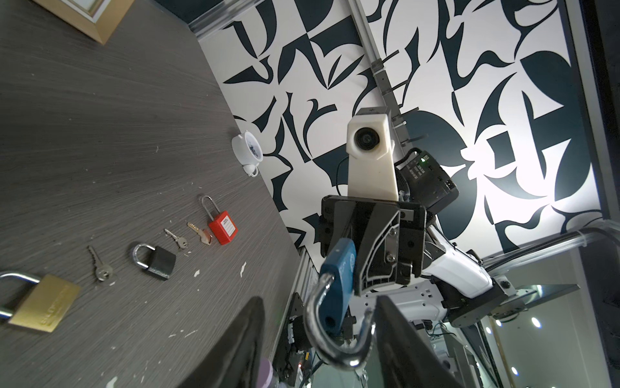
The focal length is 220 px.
Do you think the spot at pixel x=272, y=33 or the spot at pixel x=108, y=127 is closer to the camera?
The spot at pixel x=108, y=127
Do you think the spot at pixel x=260, y=338 or the spot at pixel x=416, y=354 is closer to the camera?
The spot at pixel x=416, y=354
Do you think the spot at pixel x=117, y=222 or the spot at pixel x=377, y=29 is closer to the camera?
The spot at pixel x=117, y=222
distance camera the spot at pixel x=252, y=108
Give it in mm.
703 millimeters
Checking: how far is the spot at pixel x=252, y=108 from the spot at pixel x=117, y=222? Give it in mm.
530 millimeters
Estimate the distance that separates the spot at pixel x=260, y=338 and the spot at pixel x=108, y=127. Give it in mm.
332 millimeters
